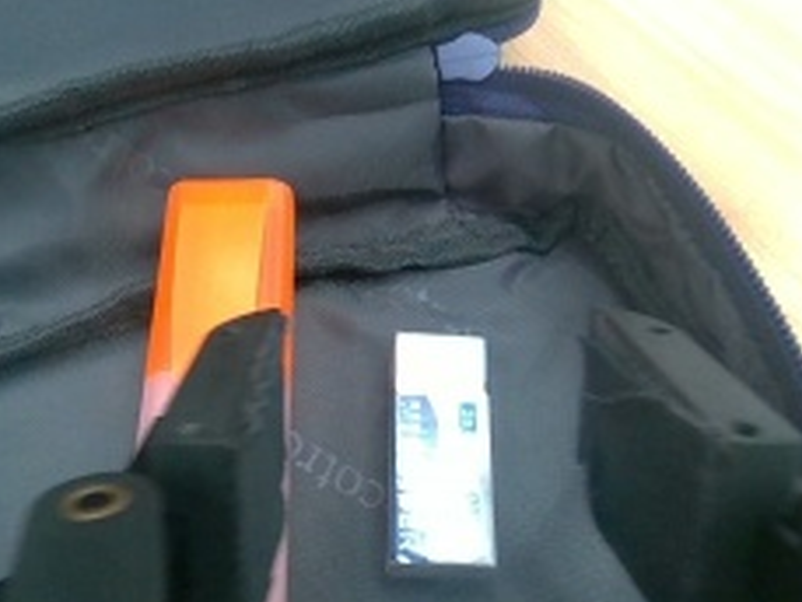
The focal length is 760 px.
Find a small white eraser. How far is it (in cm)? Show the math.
Pixel: (439, 449)
Endpoints: (443, 337), (443, 565)
Apparent size = 565 − 337 = 228 px
Actual size ≈ 4.1 cm
Distance from the camera = focal length × actual size ÷ apparent size = 760 × 4.1 ÷ 228 = 13.7 cm
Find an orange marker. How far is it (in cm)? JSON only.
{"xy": [225, 260], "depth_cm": 13.2}
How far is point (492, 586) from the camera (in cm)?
13.0
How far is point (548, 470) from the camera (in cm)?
14.1
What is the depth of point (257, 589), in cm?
7.8
